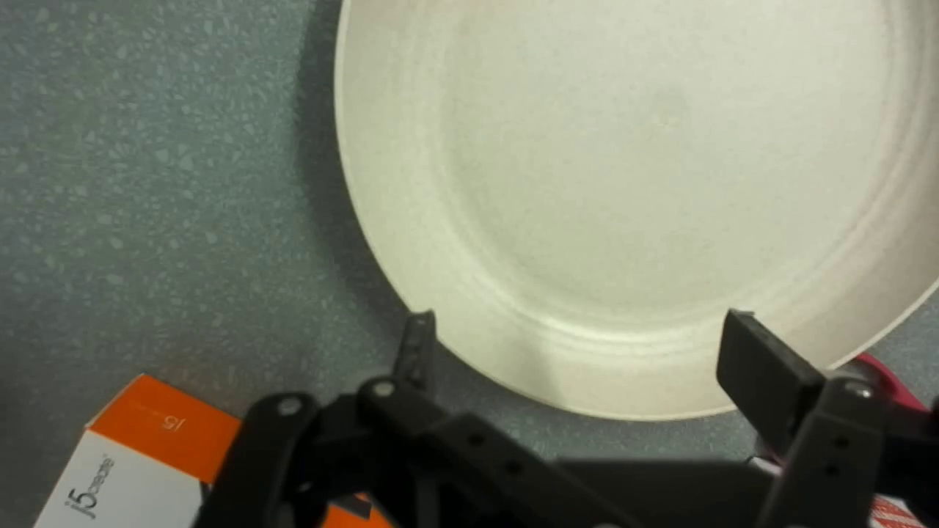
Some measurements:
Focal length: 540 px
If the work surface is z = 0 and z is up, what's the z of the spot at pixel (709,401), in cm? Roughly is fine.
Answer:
The spot at pixel (709,401) is 4 cm above the work surface.
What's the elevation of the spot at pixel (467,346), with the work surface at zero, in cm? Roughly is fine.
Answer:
The spot at pixel (467,346) is 4 cm above the work surface.
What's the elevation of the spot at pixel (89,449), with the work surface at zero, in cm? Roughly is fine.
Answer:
Relative to the work surface, the height of the spot at pixel (89,449) is 4 cm.
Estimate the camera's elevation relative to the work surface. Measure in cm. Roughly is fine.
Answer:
The lens's height over the work surface is 23 cm.
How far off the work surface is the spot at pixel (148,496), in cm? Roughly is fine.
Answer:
The spot at pixel (148,496) is 4 cm above the work surface.
